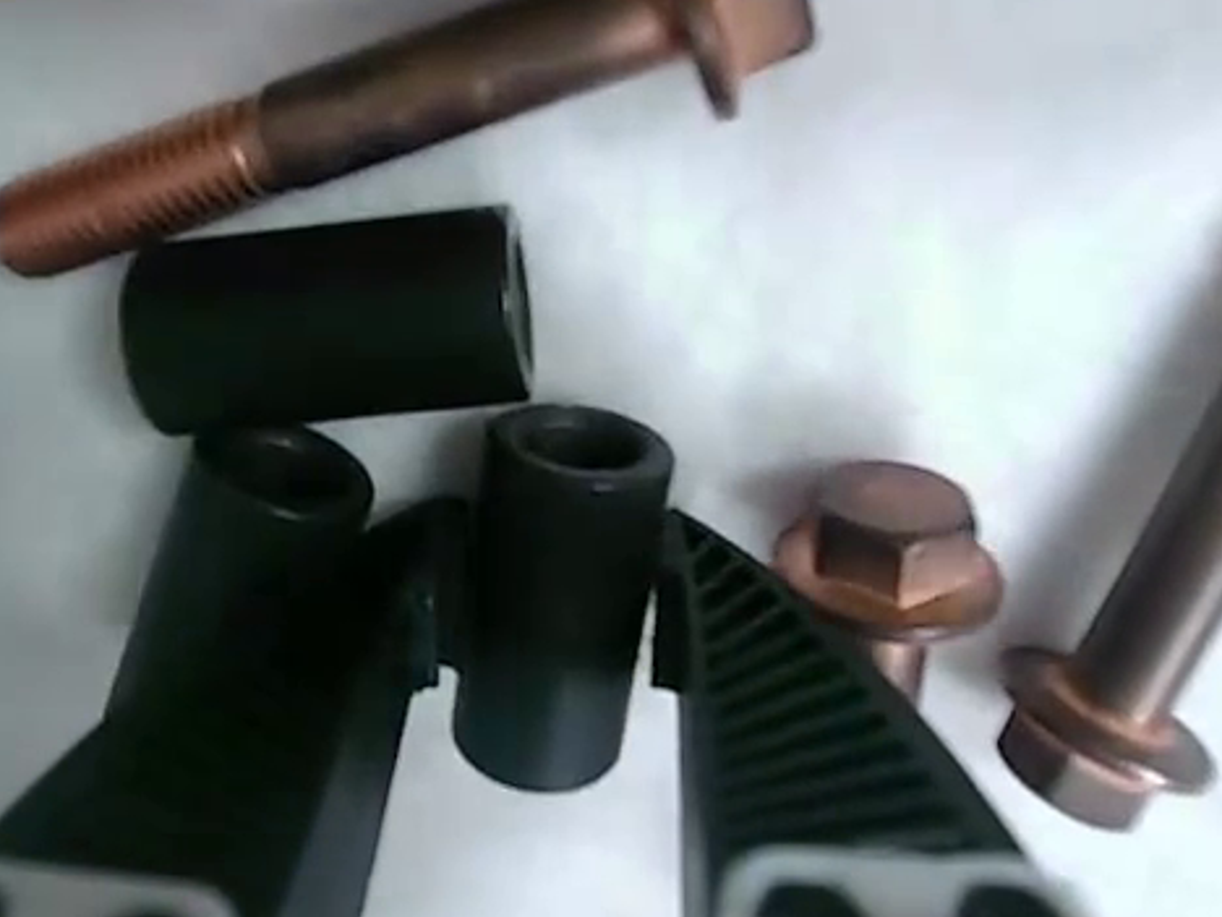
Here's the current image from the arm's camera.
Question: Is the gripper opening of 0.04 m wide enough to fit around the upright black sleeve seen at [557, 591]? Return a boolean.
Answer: true

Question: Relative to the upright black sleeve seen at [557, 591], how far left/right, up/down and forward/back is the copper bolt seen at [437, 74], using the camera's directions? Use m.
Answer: left 0.012 m; up 0.051 m; back 0.012 m

